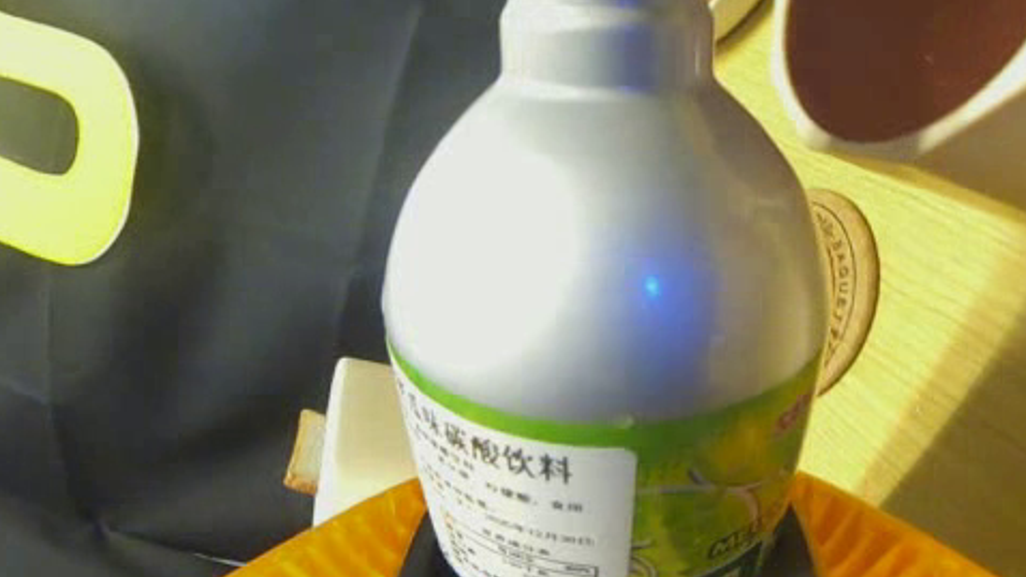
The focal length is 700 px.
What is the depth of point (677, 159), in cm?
8.1
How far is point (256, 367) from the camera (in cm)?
67.4
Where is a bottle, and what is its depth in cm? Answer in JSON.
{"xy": [604, 303], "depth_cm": 7.5}
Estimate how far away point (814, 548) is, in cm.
10.5
